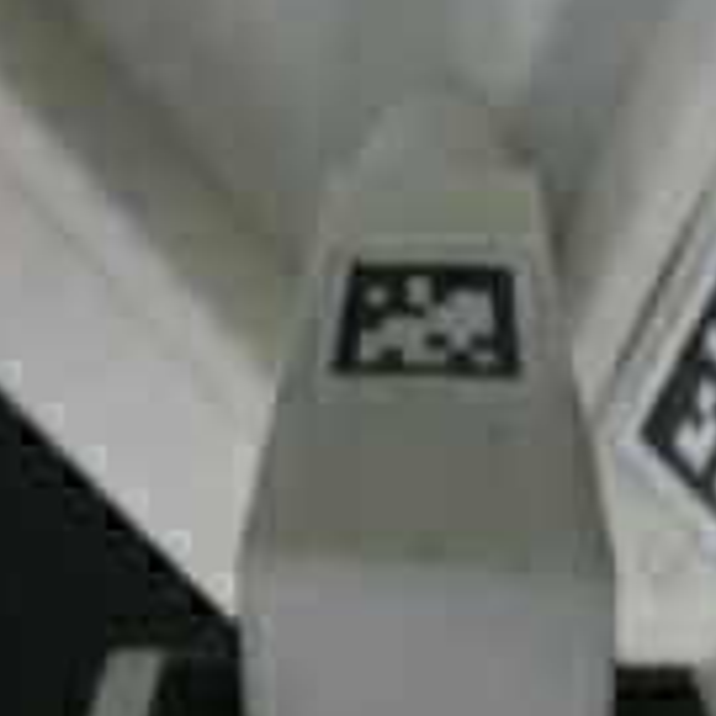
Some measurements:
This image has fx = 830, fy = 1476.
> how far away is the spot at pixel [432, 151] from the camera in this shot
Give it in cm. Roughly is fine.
Around 14 centimeters
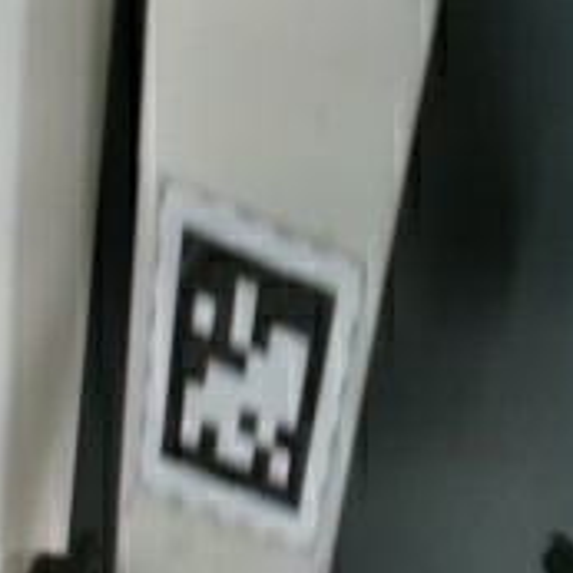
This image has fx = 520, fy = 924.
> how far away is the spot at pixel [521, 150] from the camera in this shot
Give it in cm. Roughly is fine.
Around 9 centimeters
